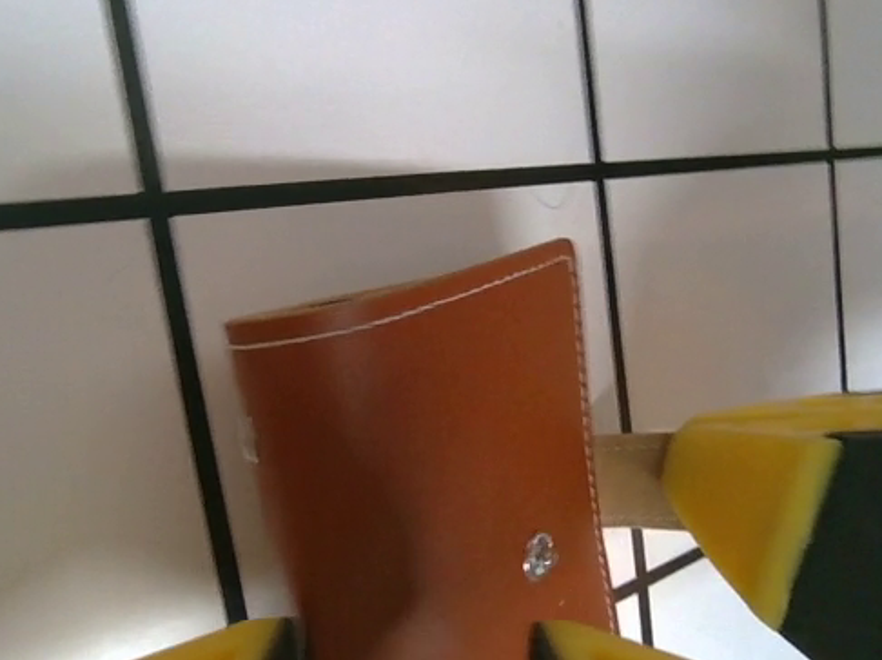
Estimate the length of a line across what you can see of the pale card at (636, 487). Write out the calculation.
True size: about 2.0 cm
Edges: (631, 434), (640, 526)
Size in the image = sqrt((640 - 631)^2 + (526 - 434)^2) = 92 px
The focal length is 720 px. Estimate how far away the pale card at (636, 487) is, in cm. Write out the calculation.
Distance = focal length * true size / size in the image = 720 * 2.0 / 92 = 15.7 cm
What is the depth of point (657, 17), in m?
0.170
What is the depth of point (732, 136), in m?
0.188
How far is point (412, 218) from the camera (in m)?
0.137
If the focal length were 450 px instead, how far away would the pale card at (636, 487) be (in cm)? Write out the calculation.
Distance = focal length * true size / size in the image = 450 * 2.0 / 92 = 9.8 cm
